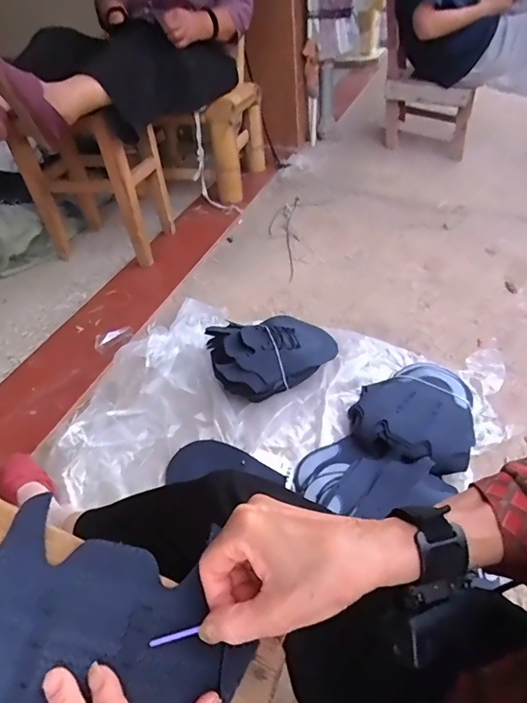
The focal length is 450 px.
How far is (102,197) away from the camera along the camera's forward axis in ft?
4.578

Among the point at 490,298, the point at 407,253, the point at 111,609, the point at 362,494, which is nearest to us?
the point at 111,609

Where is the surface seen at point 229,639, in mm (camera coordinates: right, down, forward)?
(-21, 175, 273)

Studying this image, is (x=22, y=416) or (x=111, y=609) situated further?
(x=22, y=416)

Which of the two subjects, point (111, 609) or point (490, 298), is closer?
point (111, 609)

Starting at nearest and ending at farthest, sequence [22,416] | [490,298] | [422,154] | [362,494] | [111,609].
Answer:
[111,609] < [362,494] < [22,416] < [490,298] < [422,154]

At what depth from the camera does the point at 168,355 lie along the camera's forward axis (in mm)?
934

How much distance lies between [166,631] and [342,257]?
119.3cm

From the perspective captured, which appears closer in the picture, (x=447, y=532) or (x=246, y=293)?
(x=447, y=532)

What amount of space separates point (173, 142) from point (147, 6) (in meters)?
0.469

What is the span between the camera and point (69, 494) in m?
0.780

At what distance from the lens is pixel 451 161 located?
1.733m

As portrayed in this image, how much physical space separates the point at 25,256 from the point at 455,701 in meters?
1.430

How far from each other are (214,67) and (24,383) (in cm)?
96.8

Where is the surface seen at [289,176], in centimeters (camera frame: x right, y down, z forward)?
(9.2, -62.4, 159.9)

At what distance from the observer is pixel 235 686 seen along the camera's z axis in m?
0.284

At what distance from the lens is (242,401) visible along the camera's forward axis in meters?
0.929

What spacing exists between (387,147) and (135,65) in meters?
1.045

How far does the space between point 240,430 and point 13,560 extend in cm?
57.3

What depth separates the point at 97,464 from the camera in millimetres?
848

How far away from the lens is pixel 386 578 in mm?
275

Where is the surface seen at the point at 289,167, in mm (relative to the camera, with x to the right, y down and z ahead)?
(99, -689, 1679)

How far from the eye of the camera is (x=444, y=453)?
0.813 m
